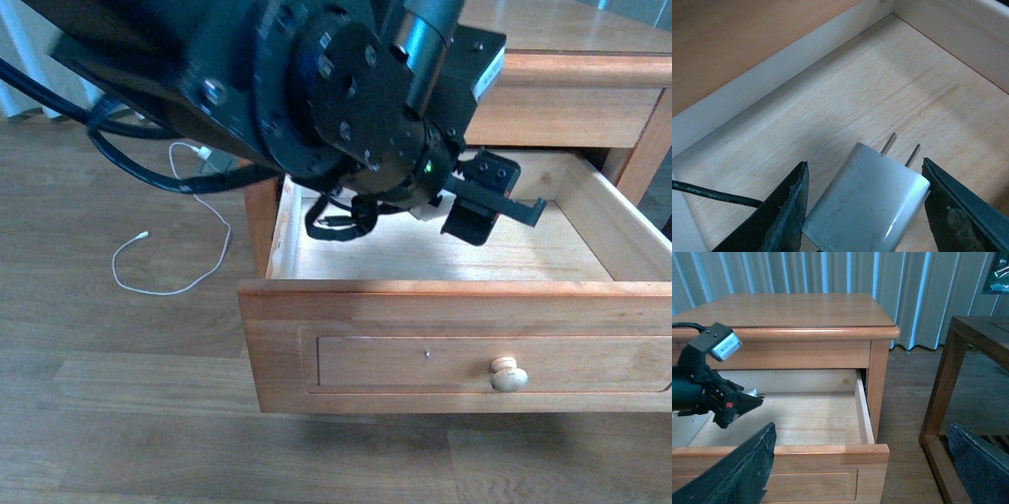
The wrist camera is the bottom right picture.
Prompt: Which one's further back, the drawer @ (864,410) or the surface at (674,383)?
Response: The drawer @ (864,410).

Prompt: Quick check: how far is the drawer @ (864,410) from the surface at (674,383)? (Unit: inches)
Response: About 10.9 inches.

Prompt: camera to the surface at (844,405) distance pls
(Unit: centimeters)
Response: About 49.3 centimeters.

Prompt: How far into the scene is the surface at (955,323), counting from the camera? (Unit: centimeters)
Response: About 53.5 centimeters.

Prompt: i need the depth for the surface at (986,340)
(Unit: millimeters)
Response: About 419 millimeters.

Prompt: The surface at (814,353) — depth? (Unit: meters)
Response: About 0.419 meters.

